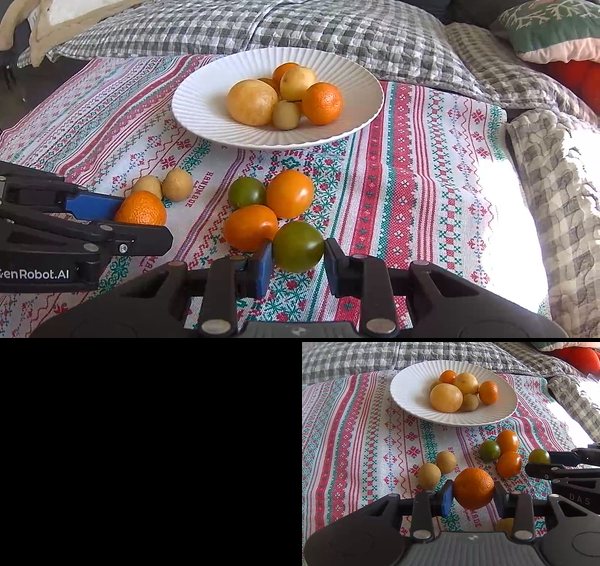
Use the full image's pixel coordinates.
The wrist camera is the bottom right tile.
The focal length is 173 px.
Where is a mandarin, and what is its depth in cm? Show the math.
Location: (474, 488)
Opposite edges: (460, 472), (486, 505)
Apparent size = √((486 − 460)² + (505 − 472)²) = 42 px
True size ≈ 3.4 cm
Distance = focal length × true size / apparent size = 173 × 3.4 / 42 = 14.0 cm
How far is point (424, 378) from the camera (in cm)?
29.6
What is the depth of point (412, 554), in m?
0.050
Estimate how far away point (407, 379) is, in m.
0.269
